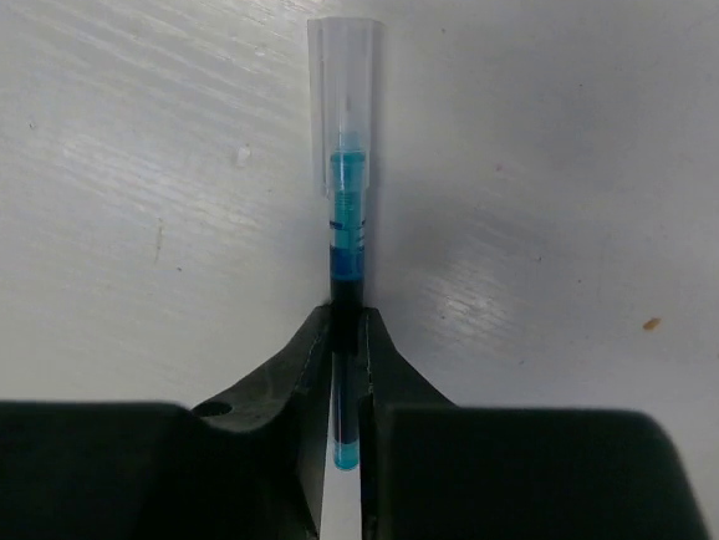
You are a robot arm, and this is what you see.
Prompt: How far away does the spot at (688,495) sit from the point where this was shot? I need it in cm.
Response: 3.1cm

Prompt: Roughly how far is the spot at (81,49) from the spot at (220,239) in the actual scene? I need it in cm.
Response: 5.8cm

Prompt: Of the spot at (133,244) and the spot at (81,49), which is a longer way from the camera?
Response: The spot at (133,244)

